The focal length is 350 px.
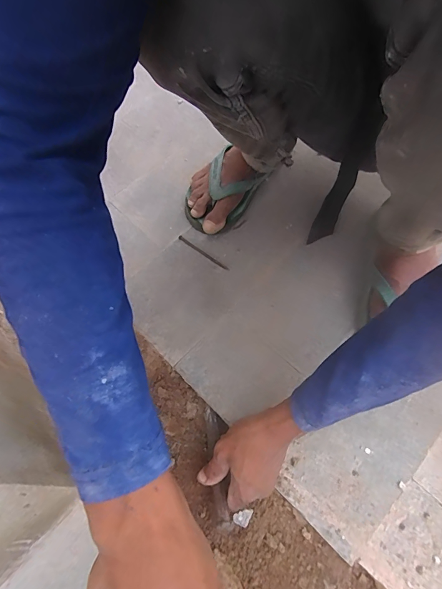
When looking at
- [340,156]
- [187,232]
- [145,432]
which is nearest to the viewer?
[145,432]

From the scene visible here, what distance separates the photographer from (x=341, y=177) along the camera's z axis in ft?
1.430

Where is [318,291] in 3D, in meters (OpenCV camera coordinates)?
(0.142, -0.004, 0.516)

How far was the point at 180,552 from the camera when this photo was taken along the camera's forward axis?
7.57 inches

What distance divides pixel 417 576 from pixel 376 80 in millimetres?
517

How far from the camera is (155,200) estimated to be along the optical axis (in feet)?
2.037

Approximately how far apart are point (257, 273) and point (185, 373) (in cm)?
18.5

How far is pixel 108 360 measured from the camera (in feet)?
0.647

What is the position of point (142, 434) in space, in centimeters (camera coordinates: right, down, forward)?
(-4.4, 7.9, 19.8)

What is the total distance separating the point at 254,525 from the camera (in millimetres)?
405

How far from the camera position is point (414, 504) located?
1.333 ft

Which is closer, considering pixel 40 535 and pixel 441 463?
pixel 40 535

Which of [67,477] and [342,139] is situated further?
[342,139]

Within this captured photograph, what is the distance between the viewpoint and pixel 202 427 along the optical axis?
471 millimetres

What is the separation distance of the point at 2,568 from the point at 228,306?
0.374 meters

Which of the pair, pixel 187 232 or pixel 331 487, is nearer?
pixel 331 487

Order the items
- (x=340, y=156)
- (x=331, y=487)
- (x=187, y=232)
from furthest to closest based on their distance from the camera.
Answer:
1. (x=187, y=232)
2. (x=340, y=156)
3. (x=331, y=487)

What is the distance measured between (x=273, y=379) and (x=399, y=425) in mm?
165

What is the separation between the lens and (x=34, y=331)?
191mm

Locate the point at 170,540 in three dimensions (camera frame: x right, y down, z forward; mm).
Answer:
(-28, 134, 192)

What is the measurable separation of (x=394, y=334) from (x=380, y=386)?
48 millimetres

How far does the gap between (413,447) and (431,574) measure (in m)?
0.126

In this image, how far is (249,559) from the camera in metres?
0.400
